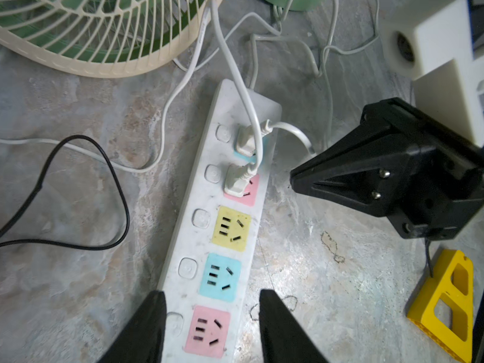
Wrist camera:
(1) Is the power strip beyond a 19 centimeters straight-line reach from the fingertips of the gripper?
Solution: no
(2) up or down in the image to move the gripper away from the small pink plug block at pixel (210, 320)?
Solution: up
